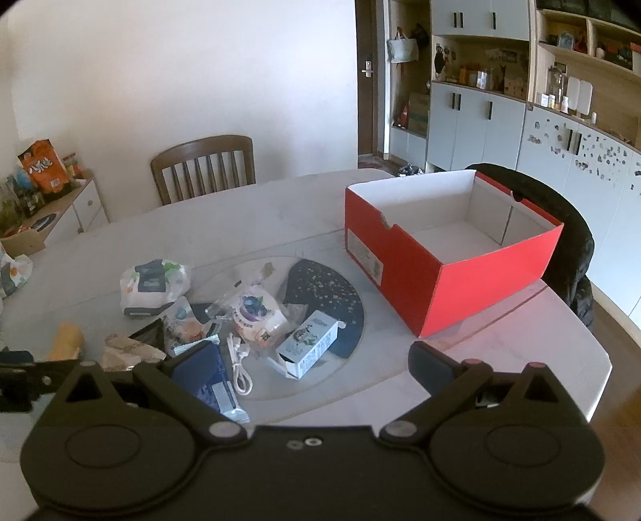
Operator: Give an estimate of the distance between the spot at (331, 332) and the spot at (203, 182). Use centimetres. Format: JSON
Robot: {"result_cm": 116.2}
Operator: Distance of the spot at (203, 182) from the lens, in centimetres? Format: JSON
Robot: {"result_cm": 123.5}
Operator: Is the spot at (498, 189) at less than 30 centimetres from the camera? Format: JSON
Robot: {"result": false}
